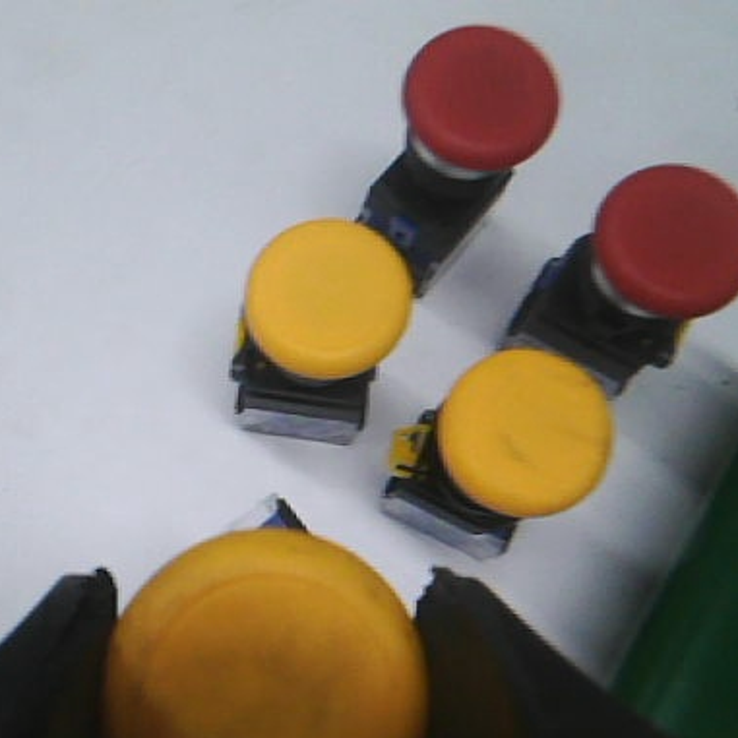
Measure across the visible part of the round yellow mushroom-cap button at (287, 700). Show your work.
True size ≈ 3.7 cm
Edge pixels: (103, 700), (427, 700)
Apparent size = 427 - 103 = 324 px
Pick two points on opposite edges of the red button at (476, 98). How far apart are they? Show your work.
True size ≈ 3.7 cm
Edge pixels: (403, 98), (556, 98)
Apparent size = 556 - 403 = 153 px
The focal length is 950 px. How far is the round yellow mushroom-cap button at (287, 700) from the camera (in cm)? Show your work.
Depth = focal length · true size / apparent size = 950 · 3.7 / 324 = 10.8 cm
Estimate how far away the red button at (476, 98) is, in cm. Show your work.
Depth = focal length · true size / apparent size = 950 · 3.7 / 153 = 23.0 cm
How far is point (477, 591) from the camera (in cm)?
11.4
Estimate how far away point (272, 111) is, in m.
0.312
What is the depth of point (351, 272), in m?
0.215
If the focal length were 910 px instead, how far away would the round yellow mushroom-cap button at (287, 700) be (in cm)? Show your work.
Depth = focal length · true size / apparent size = 910 · 3.7 / 324 = 10.4 cm
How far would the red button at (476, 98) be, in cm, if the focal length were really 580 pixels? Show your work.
Depth = focal length · true size / apparent size = 580 · 3.7 / 153 = 14.0 cm
